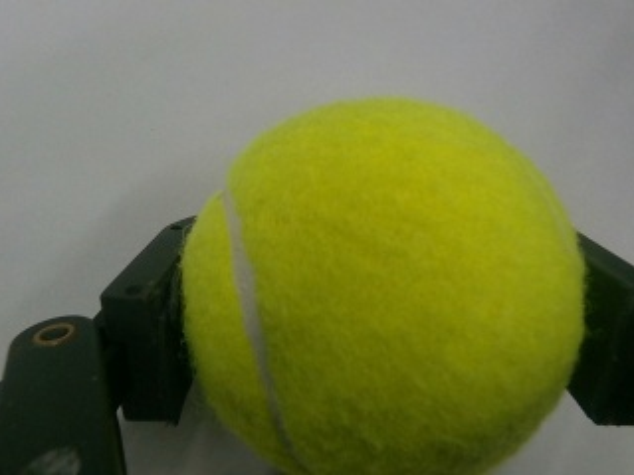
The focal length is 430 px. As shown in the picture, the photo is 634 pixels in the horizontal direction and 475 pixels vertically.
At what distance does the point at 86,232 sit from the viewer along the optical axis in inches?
4.18

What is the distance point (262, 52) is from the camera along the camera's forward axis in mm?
135

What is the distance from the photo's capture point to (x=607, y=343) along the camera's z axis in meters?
0.075

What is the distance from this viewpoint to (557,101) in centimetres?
15.1

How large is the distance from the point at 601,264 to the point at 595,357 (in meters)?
0.017

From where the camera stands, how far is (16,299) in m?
0.098

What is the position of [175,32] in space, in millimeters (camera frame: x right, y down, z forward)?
(-44, -63, 132)

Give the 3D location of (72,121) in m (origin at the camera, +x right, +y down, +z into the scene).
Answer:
(-0.066, -0.031, 0.116)

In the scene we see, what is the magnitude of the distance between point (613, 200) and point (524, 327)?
0.381 feet

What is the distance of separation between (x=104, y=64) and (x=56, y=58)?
0.50 inches

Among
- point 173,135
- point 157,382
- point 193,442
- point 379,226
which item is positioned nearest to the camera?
point 379,226

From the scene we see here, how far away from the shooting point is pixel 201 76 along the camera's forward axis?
12.8 centimetres

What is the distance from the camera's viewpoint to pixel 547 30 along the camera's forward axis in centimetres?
16.4

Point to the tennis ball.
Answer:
(383,297)

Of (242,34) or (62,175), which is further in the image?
(242,34)

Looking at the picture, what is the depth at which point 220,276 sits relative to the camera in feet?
0.184

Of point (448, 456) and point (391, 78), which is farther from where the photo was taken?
point (391, 78)
